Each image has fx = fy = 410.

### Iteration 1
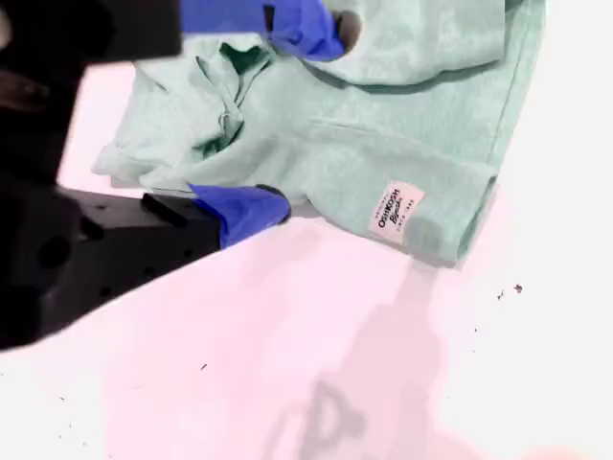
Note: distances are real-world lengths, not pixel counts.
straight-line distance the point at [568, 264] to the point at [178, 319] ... 228 mm.

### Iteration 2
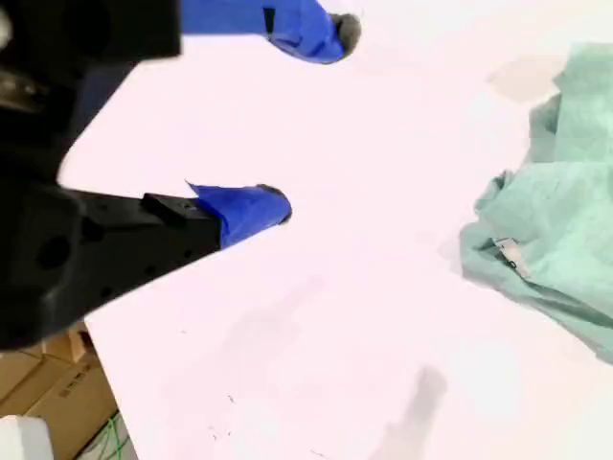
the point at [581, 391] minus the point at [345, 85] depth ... -145 mm.
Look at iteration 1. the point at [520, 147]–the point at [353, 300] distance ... 103 mm.
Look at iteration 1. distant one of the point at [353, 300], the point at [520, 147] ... The point at [353, 300].
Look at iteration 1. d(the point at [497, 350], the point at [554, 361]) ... 19 mm.
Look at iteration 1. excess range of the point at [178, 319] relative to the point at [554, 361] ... 125 mm.
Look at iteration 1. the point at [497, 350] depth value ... 160 mm.
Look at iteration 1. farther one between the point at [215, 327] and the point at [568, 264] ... The point at [215, 327].
